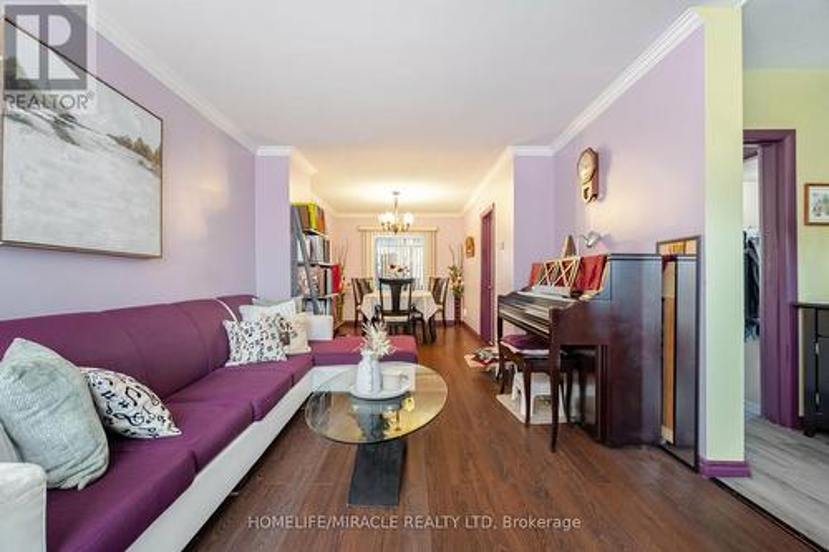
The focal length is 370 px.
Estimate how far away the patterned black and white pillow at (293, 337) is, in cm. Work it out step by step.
Edges: (294, 314), (294, 354)
Physical size ≈ 31.6 cm
Size in pixels = 354 - 314 = 40 px
Depth = focal length × physical size / size in pixels = 370 × 31.6 / 40 = 292.3 cm
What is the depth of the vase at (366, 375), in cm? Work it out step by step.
Edges: (368, 350), (367, 395)
Physical size ≈ 23.1 cm
Size in pixels = √((368 - 367)² + (395 - 350)²) = 45 px
Depth = focal length × physical size / size in pixels = 370 × 23.1 / 45 = 189.9 cm
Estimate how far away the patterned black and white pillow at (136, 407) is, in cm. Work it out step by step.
Edges: (78, 368), (181, 434)
Physical size ≈ 43.2 cm
Size in pixels = √((181 - 78)² + (434 - 368)²) = 122 px
Depth = focal length × physical size / size in pixels = 370 × 43.2 / 122 = 131.0 cm
